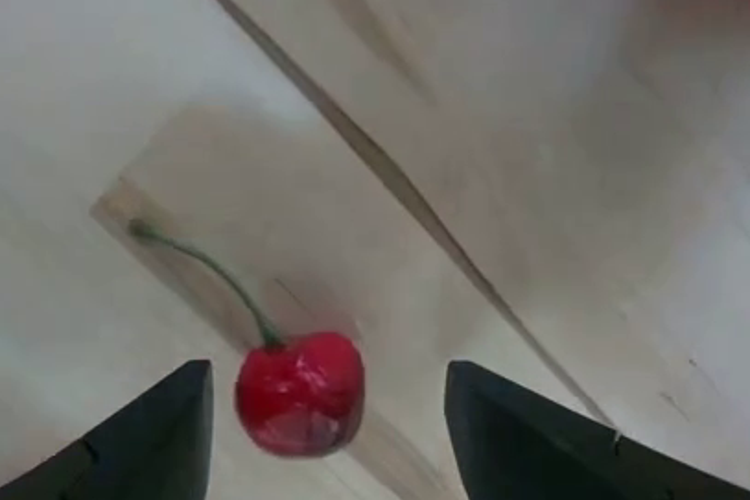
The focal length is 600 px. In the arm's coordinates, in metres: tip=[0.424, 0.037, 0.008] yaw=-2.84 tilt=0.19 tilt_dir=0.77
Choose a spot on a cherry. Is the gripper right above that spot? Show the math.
Cherry: pixel (299, 393)
Where the gripper would land: (347, 389)
Offset right in the picture ≈ -0.008 m
Offset up in the picture ≈ 0.002 m
Picture right, in the arm's axes = (cos(yaw), sin(yaw)) = (cos(-2.84), sin(-2.84)) = (-0.955, -0.297)
Picture up, in the arm's axes = (-sin(yaw), cos(yaw)) = (0.297, -0.955)
Move = offset right · picture right + offset up · picture up = -0.008 · (-0.955, -0.297) + 0.002 · (0.297, -0.955) = (0.008, 0.000) m
Goal = tip + move = (0.424, 0.037) + (0.008, 0.000) = (0.432, 0.037) m
Length of the move = √(0.008² + 0.000²) = 0.008 m
Lined up (within 0.02 m)? 0.008 < 0.02, so yes
